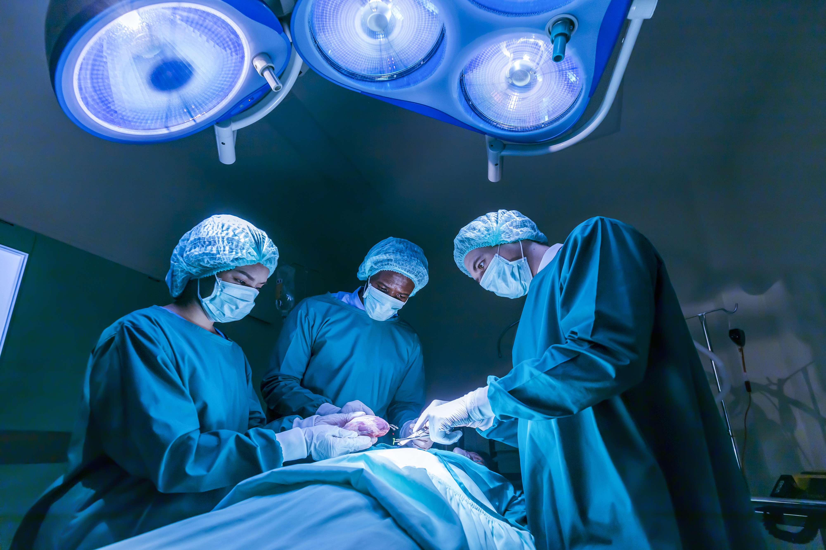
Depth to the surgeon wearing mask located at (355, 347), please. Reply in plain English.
6.8 feet from the camera.
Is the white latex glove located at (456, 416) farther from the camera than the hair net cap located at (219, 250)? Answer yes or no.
No.
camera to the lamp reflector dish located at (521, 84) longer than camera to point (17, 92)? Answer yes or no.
No.
